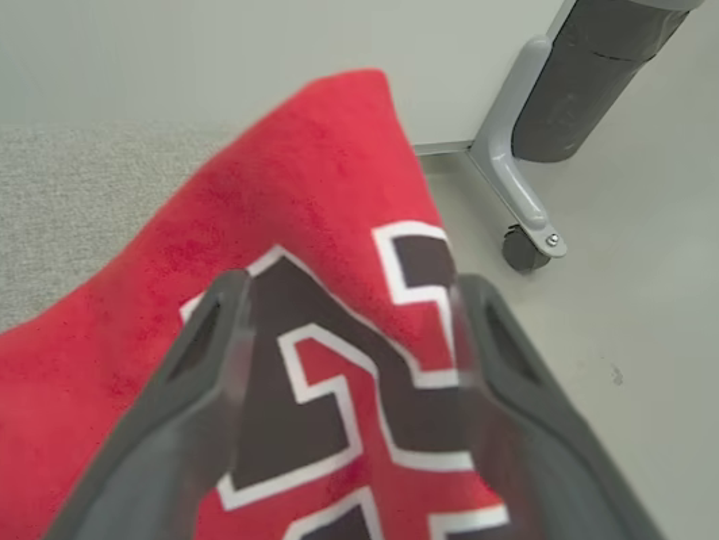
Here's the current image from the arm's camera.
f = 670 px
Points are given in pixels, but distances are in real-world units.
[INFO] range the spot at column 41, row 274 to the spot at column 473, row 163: 749 mm.
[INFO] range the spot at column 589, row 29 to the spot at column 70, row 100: 652 mm.
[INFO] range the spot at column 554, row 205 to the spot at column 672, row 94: 553 mm.
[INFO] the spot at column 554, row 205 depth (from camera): 1029 mm.
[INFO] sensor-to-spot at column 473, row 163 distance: 922 mm.
